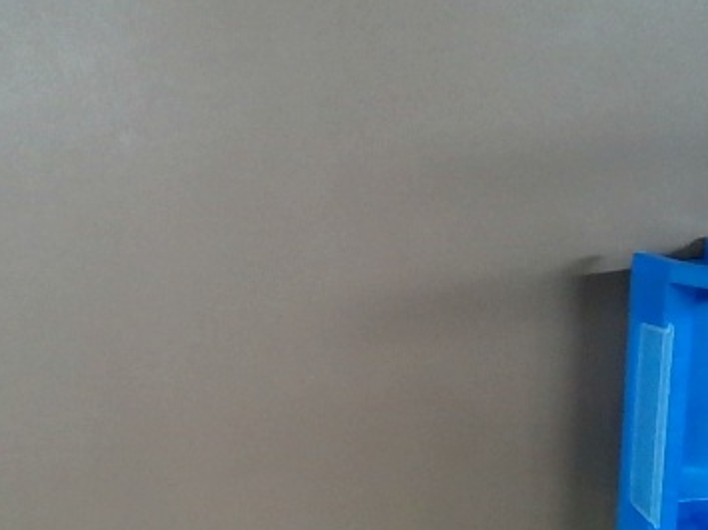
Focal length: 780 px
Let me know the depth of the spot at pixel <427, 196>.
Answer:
Somewhere near 23.4 in.
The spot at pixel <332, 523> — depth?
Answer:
That's 25.0 in.
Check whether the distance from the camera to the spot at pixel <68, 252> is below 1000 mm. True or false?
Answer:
True.
